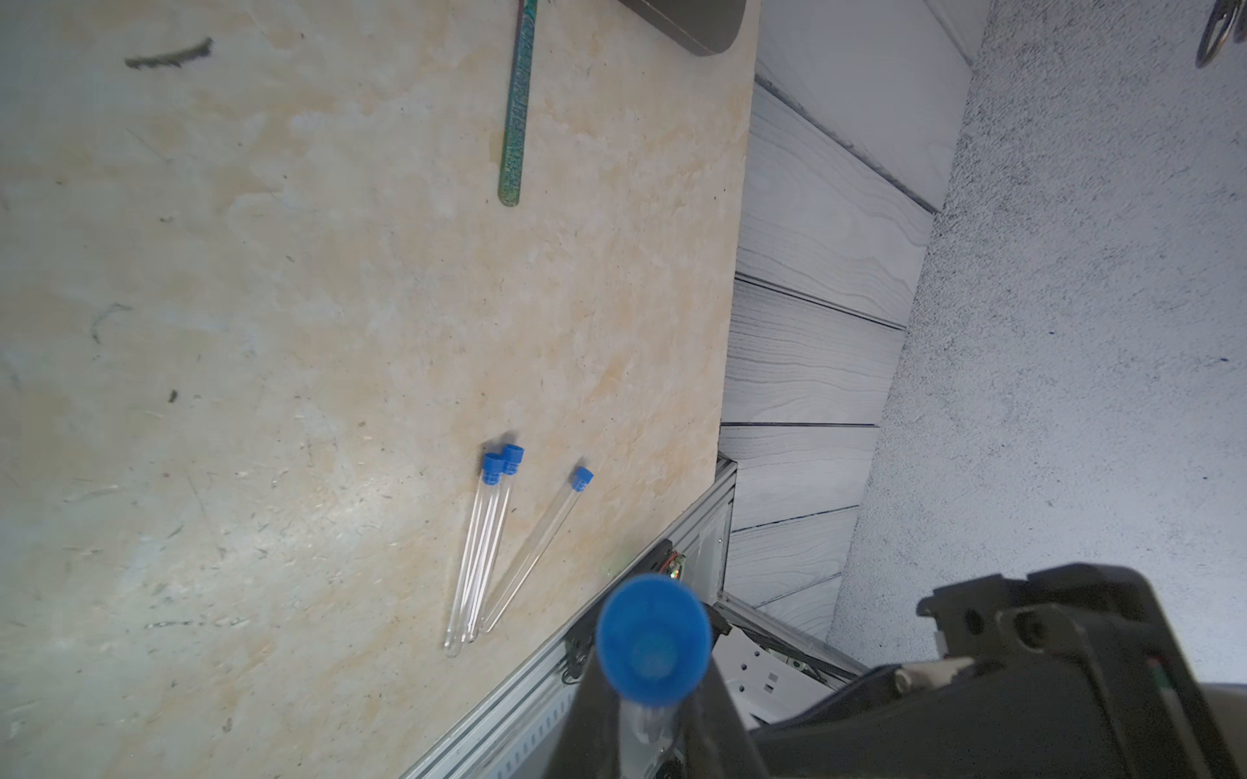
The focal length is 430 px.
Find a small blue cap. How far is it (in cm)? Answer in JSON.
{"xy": [634, 644], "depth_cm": 6.5}
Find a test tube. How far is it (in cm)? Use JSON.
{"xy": [543, 533], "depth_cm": 41.1}
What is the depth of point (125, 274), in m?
0.168
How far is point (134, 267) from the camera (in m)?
0.169
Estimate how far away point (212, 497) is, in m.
0.207
